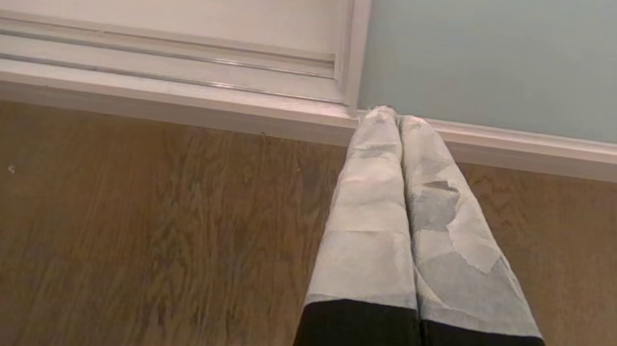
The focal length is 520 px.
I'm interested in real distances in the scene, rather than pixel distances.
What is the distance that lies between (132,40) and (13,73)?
16.6 centimetres

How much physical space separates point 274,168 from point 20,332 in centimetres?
37.6

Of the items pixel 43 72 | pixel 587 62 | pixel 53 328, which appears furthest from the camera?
pixel 43 72

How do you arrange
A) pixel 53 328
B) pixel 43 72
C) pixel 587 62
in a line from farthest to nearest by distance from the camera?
pixel 43 72 > pixel 53 328 > pixel 587 62

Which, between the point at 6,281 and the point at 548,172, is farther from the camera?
the point at 548,172

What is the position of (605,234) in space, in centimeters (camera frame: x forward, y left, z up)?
(71.9, -42.4, -8.9)

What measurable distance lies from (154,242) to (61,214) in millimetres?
135

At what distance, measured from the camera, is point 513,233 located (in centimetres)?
71.7

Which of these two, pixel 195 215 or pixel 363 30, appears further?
pixel 195 215

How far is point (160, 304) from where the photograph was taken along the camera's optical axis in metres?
0.682

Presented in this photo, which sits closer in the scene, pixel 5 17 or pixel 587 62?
pixel 587 62

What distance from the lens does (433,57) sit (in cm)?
57.4

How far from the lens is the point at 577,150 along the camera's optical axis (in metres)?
0.685

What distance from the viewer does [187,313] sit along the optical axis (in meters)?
0.677

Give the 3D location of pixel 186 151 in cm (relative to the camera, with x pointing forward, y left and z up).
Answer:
(76.8, 17.5, 3.2)

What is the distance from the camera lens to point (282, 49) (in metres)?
0.748

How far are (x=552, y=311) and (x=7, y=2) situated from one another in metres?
0.879

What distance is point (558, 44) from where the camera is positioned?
52.4cm

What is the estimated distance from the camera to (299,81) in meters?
0.736

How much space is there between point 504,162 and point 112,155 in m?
0.566

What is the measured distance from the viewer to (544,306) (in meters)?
0.678

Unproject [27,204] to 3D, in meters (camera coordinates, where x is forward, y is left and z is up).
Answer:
(0.736, 0.380, -0.042)

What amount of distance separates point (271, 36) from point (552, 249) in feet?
1.643
